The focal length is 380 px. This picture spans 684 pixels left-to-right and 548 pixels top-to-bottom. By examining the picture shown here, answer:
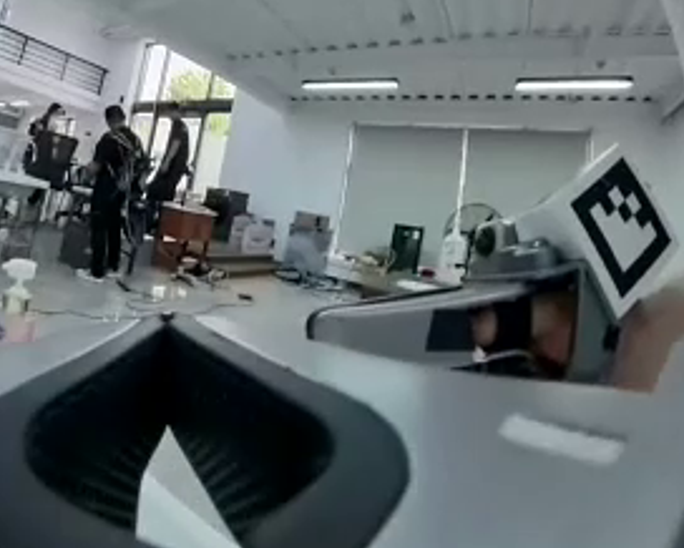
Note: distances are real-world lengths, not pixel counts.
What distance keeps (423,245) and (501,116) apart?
215.6 centimetres

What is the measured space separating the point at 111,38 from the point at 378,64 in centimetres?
437.3

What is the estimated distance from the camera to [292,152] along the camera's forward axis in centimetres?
606.8

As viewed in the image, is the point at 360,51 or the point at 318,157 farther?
the point at 318,157

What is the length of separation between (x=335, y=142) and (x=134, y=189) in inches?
151.07

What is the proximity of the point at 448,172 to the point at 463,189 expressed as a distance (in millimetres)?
335

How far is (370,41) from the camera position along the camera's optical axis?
3.732m

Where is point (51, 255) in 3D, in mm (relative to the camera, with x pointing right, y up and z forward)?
(-2740, -6, 3023)

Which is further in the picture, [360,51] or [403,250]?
[403,250]

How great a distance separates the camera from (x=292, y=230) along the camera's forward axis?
605.2 centimetres

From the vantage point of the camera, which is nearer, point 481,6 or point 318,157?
point 481,6

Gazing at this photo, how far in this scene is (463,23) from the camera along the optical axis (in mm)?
3238

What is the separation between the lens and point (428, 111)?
5.706 meters

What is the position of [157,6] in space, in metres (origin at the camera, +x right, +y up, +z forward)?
(-1.532, 2.412, 2.561)

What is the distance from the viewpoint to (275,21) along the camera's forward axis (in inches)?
129.82

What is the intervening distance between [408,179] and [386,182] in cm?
34.7

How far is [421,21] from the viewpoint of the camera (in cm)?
322.9

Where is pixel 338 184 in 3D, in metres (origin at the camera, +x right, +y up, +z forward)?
(-0.017, 1.373, 6.105)

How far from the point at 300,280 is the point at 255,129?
8.677ft

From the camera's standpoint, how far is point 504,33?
11.107 ft

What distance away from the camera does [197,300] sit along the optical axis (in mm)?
3488
